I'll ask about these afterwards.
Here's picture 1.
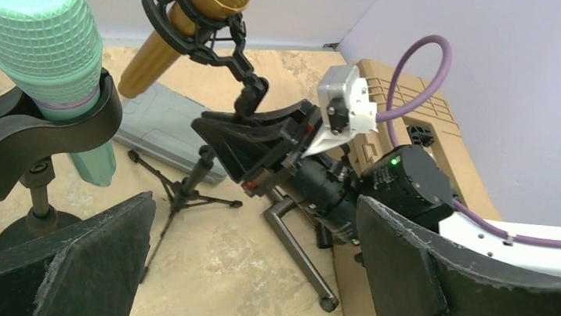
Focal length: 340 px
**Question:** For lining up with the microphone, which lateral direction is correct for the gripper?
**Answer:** left

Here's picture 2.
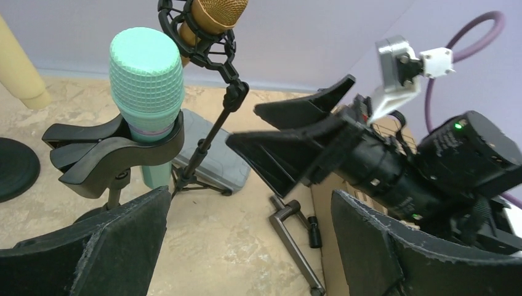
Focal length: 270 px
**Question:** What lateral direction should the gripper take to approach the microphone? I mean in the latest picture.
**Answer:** left

